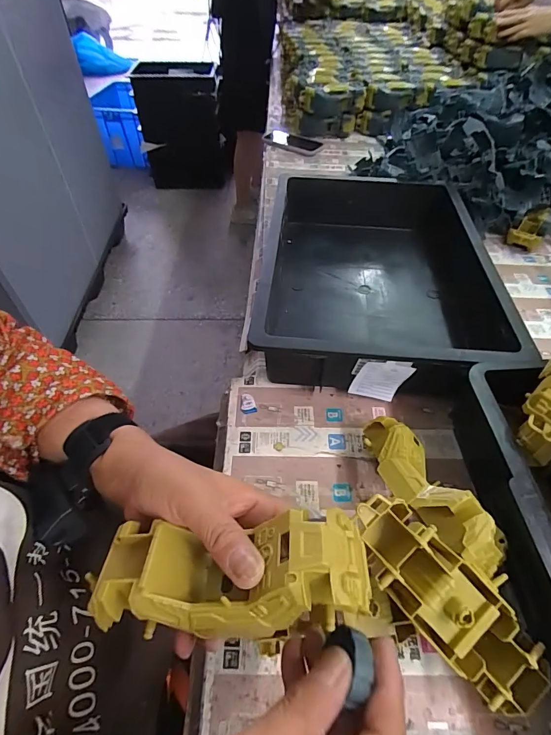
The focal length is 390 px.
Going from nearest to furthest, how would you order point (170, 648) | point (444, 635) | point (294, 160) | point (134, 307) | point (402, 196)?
1. point (444, 635)
2. point (170, 648)
3. point (402, 196)
4. point (294, 160)
5. point (134, 307)

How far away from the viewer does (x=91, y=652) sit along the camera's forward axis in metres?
0.297

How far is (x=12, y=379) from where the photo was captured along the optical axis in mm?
327

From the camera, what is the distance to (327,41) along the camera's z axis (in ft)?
4.802

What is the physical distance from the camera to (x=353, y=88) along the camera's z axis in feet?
3.454

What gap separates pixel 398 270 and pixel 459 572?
50.9 cm

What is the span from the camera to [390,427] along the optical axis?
391mm

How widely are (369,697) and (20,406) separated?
31.3 cm

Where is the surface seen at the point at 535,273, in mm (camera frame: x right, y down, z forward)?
(453, -164, 671)

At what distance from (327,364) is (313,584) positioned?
0.274m

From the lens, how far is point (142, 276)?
1858 mm

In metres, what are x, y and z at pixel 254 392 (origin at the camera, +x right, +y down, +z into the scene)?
(-0.026, 0.031, 0.491)

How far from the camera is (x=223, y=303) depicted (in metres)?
1.695

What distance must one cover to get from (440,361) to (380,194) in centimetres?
44.4

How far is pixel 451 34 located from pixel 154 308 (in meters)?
1.536

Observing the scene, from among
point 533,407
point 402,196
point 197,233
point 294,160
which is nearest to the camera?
point 533,407

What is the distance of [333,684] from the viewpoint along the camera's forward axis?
0.195 meters

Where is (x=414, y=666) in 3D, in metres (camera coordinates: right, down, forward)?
(0.115, 0.247, 0.319)

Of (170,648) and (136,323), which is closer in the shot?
(170,648)

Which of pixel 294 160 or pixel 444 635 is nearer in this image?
pixel 444 635

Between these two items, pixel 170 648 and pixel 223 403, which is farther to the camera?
pixel 223 403

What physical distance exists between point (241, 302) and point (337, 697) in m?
1.575

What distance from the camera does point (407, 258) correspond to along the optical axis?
691 millimetres
